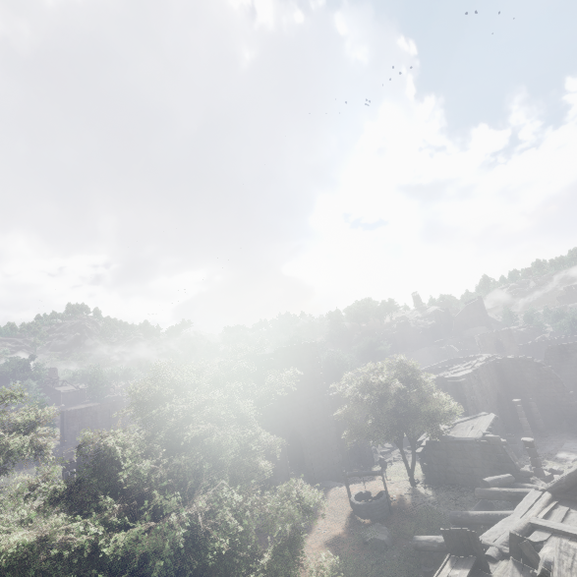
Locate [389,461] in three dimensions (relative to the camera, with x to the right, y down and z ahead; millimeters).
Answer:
(8886, 15299, 27211)

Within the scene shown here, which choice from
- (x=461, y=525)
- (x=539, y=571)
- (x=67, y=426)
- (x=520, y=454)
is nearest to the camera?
(x=539, y=571)

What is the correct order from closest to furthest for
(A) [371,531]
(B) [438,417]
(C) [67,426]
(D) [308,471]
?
(A) [371,531], (B) [438,417], (D) [308,471], (C) [67,426]

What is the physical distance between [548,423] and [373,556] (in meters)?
27.9

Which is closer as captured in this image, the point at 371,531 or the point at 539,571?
the point at 539,571

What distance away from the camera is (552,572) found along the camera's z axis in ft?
11.1

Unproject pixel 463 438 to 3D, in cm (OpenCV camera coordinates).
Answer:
(1003, 871, 1770)

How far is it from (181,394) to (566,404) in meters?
35.1

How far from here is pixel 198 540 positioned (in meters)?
5.66

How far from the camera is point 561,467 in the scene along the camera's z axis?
20.4 m

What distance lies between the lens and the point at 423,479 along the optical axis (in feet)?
68.4

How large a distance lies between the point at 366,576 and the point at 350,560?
2.98 ft

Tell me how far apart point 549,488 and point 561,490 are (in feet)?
1.17

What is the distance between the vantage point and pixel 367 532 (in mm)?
14016

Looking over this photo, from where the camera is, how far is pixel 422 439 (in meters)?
22.6

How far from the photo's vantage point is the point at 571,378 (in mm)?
35660

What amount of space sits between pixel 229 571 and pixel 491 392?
32056 millimetres

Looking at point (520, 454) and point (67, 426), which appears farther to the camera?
point (67, 426)

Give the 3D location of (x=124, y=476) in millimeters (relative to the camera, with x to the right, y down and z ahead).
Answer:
(-3806, 4404, 7372)

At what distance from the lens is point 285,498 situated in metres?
7.84

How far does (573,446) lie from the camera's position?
78.1ft

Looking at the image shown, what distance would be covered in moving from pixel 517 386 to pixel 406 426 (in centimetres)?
2164

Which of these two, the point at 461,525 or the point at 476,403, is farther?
the point at 476,403
